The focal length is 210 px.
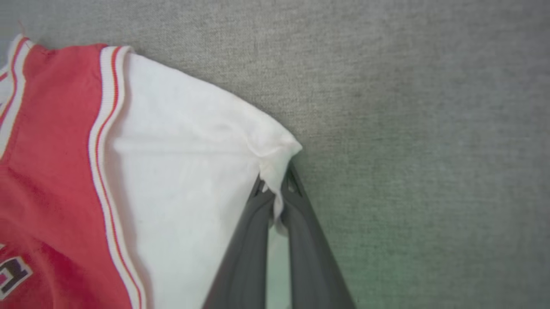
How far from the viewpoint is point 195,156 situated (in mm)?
105

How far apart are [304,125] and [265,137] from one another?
1.9 cm

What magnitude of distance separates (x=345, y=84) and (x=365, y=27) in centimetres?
2.6

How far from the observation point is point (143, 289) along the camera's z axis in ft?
0.375

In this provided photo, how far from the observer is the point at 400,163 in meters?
0.088

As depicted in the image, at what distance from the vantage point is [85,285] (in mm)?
122

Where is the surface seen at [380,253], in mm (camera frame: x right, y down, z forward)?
(47, 45, 92)

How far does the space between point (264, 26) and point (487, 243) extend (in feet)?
0.450

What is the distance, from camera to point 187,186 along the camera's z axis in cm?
10.7

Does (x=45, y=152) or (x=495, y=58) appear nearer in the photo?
(x=495, y=58)

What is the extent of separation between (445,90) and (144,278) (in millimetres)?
176

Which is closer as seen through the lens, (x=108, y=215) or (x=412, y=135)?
(x=412, y=135)

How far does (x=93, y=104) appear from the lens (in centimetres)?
11.5

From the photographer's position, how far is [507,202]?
0.081 m

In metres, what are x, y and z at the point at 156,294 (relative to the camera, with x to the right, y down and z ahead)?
(-0.066, 0.080, 0.114)

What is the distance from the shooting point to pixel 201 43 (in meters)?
0.105

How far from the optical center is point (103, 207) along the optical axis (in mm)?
116

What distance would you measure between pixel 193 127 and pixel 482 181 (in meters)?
0.130

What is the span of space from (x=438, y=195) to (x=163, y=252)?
0.137 metres

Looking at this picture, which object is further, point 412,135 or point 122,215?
point 122,215

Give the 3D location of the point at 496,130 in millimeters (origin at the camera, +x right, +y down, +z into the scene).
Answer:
(91, -9, 82)
